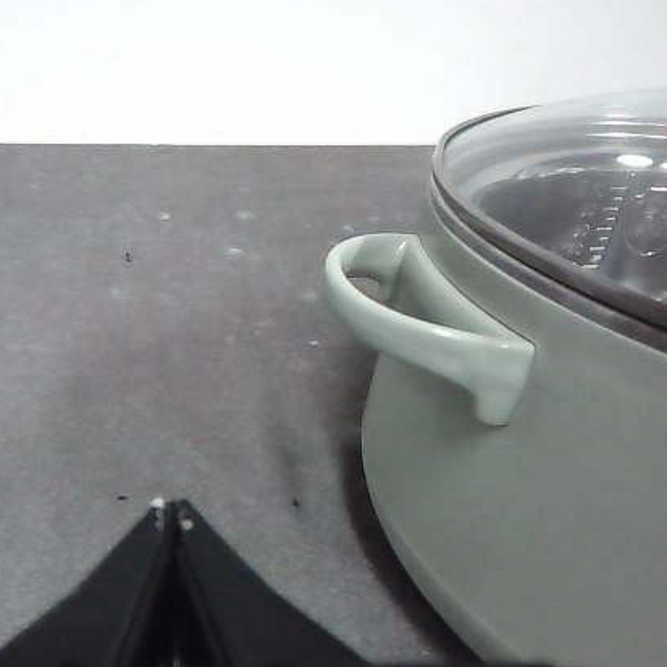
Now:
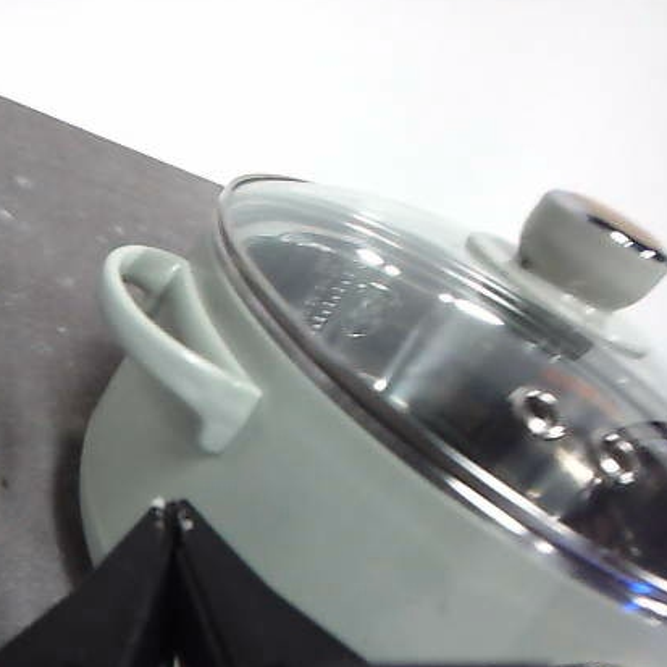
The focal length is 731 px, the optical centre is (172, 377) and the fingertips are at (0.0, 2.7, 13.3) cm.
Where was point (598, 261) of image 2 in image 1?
out of view
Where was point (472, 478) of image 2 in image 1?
out of view
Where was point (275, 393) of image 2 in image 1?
[552, 344]
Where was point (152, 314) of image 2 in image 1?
[391, 300]
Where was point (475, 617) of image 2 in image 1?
out of view
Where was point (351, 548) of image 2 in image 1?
out of view
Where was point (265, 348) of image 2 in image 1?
[526, 299]
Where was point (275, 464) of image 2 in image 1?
[574, 421]
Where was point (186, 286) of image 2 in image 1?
[419, 261]
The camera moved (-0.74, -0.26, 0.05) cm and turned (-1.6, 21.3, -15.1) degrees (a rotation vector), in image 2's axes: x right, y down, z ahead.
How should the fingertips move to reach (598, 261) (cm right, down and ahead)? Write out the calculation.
In image 1: out of view, so can't triangulate
Estimated depth ≈ 23.7 cm
Right of the camera = (x − centre x) × depth / focal length = (598 − 172) × 23.7 / 731 = 13.8 cm
Down from the camera = (y − centre y) × depth / focal length = (261 − 377) × 23.7 / 731 = -3.8 cm
From the fingertips = (right, down, depth) − fingertips = (13.8, -3.8, 23.7) − (0.0, 2.7, 13.3) = (13.8, -6.5, 10.4) cm
Between the fingers? no
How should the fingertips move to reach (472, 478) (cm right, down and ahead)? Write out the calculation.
In image 1: out of view, so can't triangulate
Estimated depth ≈ 17.4 cm
Right of the camera = (x − centre x) × depth / focal length = (472 − 172) × 17.4 / 731 = 7.1 cm
Down from the camera = (y − centre y) × depth / focal length = (478 − 377) × 17.4 / 731 = 2.4 cm
From the fingertips = (right, down, depth) − fingertips = (7.1, 2.4, 17.4) − (0.0, 2.7, 13.3) = (7.1, -0.3, 4.1) cm
Between the fingers? no
